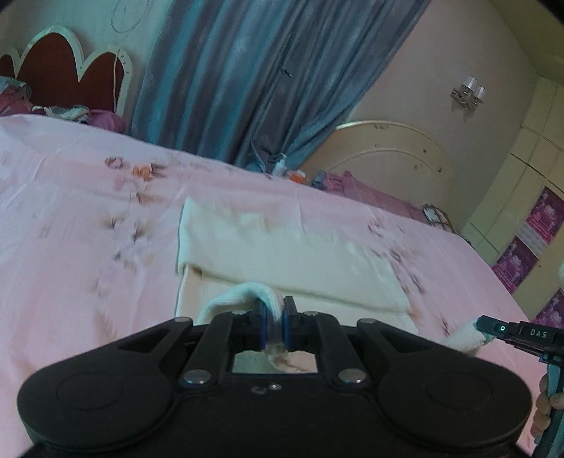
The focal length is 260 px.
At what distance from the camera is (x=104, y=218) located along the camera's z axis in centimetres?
30.7

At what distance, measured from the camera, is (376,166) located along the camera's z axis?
182.8cm

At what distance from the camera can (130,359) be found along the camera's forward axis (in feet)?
0.201

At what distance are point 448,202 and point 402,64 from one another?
1.420 m

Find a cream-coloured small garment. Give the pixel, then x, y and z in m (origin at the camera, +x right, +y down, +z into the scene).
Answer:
(282, 253), at (0.012, 0.023, 0.408)

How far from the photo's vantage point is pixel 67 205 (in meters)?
0.288

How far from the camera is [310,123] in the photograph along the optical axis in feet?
5.167

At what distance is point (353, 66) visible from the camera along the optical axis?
1.346 m

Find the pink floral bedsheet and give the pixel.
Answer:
(88,211)

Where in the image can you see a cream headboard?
[380, 154]

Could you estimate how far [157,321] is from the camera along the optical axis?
23.3 centimetres

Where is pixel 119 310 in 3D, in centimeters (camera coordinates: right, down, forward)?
(-15.5, 7.1, 22.2)

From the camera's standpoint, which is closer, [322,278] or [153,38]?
[322,278]

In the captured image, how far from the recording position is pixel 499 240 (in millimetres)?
1986

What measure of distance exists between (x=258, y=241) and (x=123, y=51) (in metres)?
1.593

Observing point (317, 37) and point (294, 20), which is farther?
point (317, 37)

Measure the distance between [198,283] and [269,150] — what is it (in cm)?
148.8

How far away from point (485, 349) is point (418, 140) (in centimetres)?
180.6

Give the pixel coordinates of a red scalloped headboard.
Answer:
(70, 74)

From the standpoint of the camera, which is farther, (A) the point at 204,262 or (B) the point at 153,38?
(B) the point at 153,38

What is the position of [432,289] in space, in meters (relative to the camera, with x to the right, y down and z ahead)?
(0.365, 0.117, 0.518)
